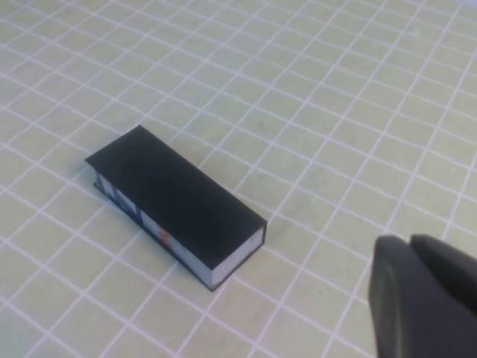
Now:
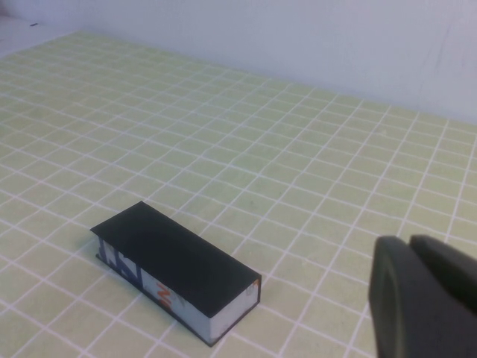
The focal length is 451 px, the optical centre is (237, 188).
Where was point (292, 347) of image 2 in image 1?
[294, 294]
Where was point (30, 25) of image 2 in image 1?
out of view
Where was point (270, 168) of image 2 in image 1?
[284, 77]
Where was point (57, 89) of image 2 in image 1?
out of view
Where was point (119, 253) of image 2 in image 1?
[117, 190]
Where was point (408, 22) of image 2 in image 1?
out of view
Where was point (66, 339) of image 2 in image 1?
[66, 280]
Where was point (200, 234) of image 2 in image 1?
[203, 163]
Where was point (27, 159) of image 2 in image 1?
[15, 58]
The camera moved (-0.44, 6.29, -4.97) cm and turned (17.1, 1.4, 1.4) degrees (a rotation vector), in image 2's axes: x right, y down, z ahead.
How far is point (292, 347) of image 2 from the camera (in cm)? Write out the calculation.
Same point in image 1: (294, 294)
Lens distortion: small
With the camera's turn undone = (294, 294) rotated by (-17.1, -1.4, -1.4) degrees = (294, 450)
Parallax in y = 450 - 347 = 103 px
Pixels from centre = 450 - 188 = 262 px
Depth = (focal length × move down - pixels from centre × move ahead) / parallax = (451 × 6.29 - 262 × (-4.97)) / 103 = (2836.79 - (-1302.14)) / 103 = 4138.93 / 103 = 40.2 cm
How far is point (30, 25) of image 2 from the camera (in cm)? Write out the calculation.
Same point in image 1: out of view, so can't triangulate
Estimated depth ≈ 119.4 cm
